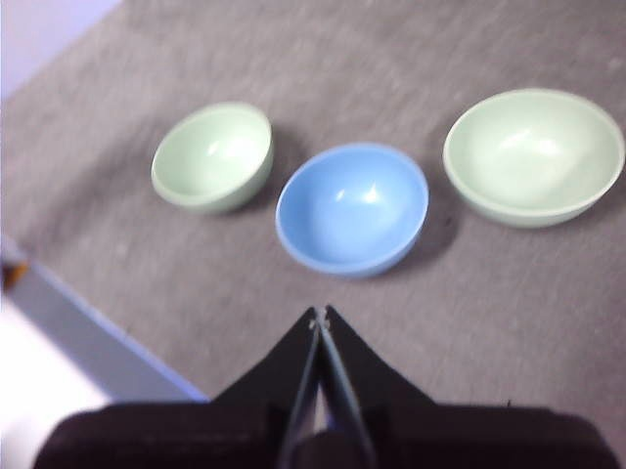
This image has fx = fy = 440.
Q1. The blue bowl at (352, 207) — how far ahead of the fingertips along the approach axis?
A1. ~30.6 centimeters.

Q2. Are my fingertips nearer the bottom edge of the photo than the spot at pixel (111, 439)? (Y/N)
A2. N.

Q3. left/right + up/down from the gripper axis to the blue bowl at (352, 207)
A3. 3.3 centimeters to the right, then 6.4 centimeters down.

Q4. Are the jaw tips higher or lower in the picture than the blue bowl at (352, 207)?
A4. Lower.

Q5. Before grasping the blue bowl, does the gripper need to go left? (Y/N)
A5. N.

